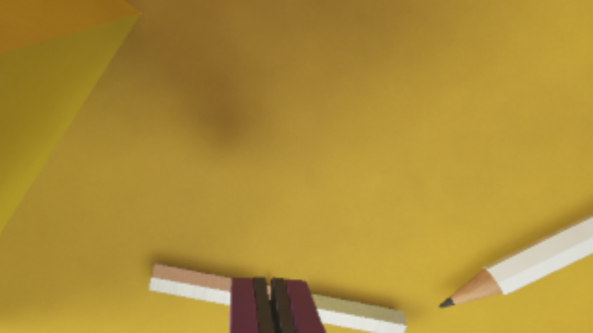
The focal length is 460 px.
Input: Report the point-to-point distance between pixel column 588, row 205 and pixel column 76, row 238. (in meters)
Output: About 0.139 m
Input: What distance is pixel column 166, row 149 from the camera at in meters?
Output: About 0.115 m
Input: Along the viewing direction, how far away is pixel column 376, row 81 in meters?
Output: About 0.117 m
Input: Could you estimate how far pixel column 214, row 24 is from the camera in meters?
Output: About 0.106 m
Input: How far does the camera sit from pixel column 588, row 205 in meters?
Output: About 0.140 m
